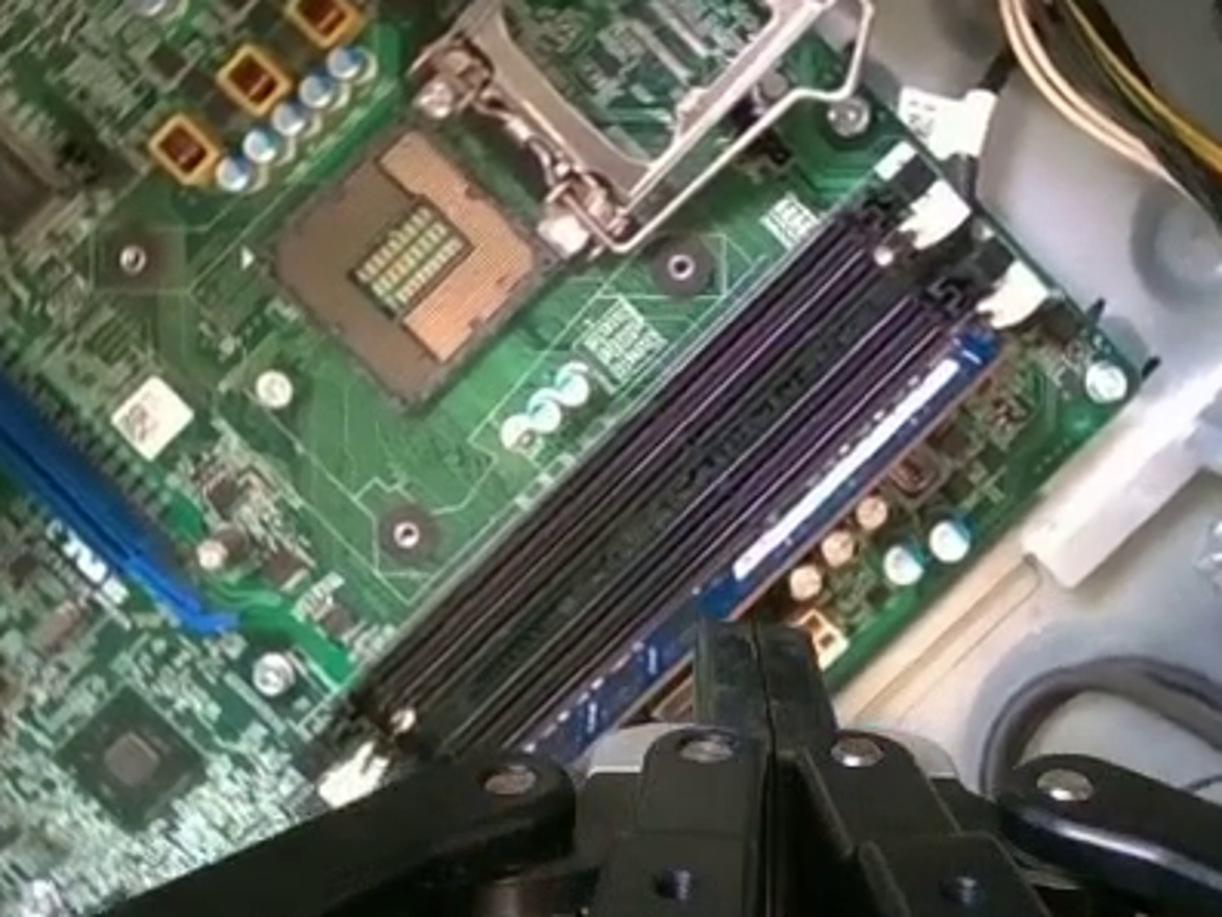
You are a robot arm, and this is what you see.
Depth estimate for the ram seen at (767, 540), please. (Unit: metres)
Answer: 0.215 metres or so.
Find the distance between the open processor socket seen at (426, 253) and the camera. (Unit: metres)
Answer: Estimated at 0.233 metres.
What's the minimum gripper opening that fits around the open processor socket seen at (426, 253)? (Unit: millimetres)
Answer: roughly 40 millimetres
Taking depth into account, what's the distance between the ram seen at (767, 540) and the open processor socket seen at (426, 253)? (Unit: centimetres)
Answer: That's roughly 8.4 centimetres.
